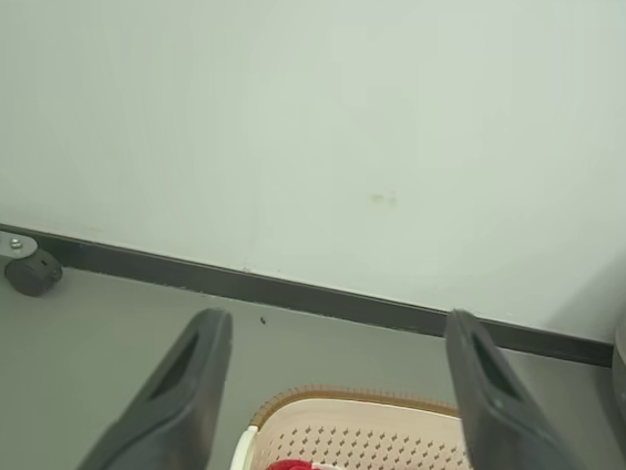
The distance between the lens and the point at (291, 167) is 0.68 metres.
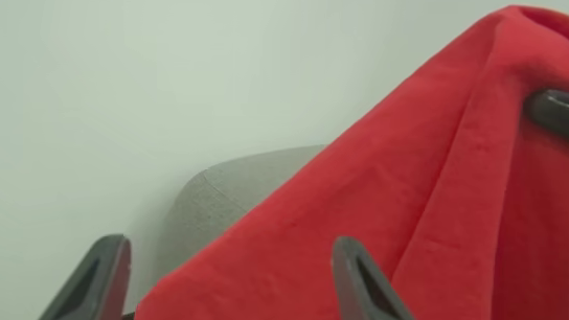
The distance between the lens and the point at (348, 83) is 0.93 metres.
